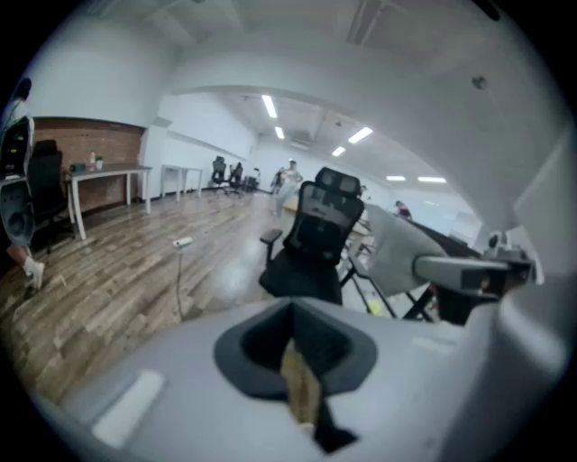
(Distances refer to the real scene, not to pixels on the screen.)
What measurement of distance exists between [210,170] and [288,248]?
13.902 ft

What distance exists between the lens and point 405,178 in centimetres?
470.5

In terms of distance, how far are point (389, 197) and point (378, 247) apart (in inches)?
303.76

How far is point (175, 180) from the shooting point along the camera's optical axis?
2.555 metres

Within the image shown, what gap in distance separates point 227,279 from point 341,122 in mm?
4246

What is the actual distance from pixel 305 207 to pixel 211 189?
442.2 centimetres

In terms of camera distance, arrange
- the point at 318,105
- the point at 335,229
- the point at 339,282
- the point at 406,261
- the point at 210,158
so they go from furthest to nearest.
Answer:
the point at 210,158, the point at 318,105, the point at 335,229, the point at 339,282, the point at 406,261

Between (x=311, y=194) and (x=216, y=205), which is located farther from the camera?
(x=216, y=205)

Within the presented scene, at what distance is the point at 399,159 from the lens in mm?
3721

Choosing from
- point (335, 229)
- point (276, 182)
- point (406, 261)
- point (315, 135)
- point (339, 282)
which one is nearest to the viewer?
point (406, 261)

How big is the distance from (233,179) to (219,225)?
2.522 metres

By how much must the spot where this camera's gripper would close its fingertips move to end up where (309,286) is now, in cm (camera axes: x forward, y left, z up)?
(65.4, -10.7, -28.2)

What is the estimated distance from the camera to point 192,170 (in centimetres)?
307.4

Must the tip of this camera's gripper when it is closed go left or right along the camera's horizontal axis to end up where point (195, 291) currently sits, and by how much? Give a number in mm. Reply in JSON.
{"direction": "left", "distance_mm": 772}

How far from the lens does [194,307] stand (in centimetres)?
78.4

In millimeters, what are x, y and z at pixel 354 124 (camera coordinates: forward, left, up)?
(3216, -1920, 3136)

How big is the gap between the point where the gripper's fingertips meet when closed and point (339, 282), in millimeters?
889

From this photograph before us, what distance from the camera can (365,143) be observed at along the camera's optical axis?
12.822 feet

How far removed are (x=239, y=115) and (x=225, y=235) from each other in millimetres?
4454

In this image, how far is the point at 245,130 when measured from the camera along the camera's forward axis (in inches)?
176.76

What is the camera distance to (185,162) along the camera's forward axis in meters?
2.648

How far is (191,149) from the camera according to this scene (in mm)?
2648

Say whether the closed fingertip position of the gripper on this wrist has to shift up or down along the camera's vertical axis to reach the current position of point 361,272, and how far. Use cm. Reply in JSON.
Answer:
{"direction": "down", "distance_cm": 19.2}

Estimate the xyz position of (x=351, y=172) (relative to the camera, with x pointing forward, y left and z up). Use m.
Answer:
(5.818, -2.875, 2.709)

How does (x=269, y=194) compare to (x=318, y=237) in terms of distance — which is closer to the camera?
(x=318, y=237)

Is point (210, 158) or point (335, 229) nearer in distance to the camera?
point (335, 229)

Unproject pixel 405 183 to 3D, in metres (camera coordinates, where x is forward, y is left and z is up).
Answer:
(4.936, -5.268, 2.130)
